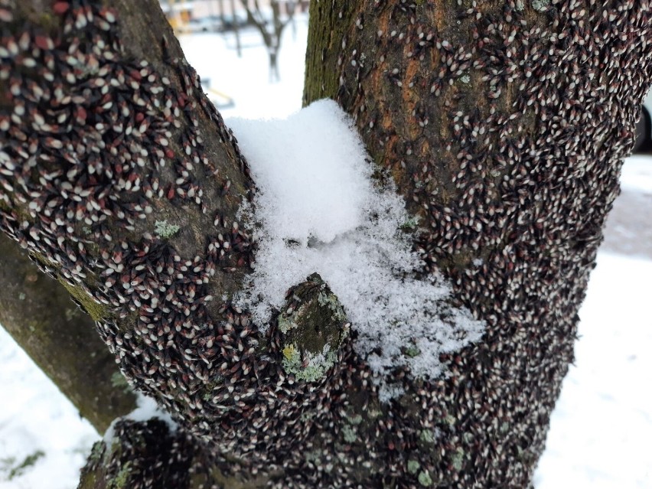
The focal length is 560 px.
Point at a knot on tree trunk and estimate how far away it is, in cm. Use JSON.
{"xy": [311, 330], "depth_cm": 25.1}
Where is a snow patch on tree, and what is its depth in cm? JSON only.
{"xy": [343, 242], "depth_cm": 27.1}
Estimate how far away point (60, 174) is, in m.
0.190
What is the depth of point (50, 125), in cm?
18.2
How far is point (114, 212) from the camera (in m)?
0.203
